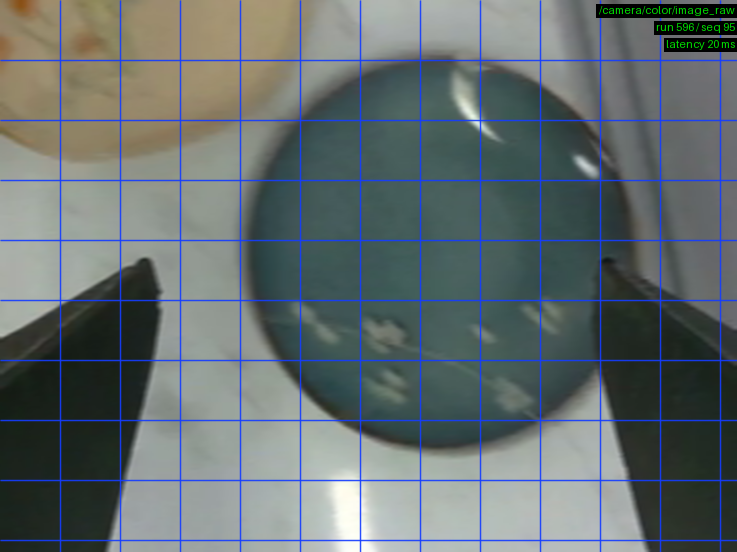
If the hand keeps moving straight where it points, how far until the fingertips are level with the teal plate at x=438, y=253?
About 6.9 inches

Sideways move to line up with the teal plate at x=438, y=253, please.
Right: 1.4 inches

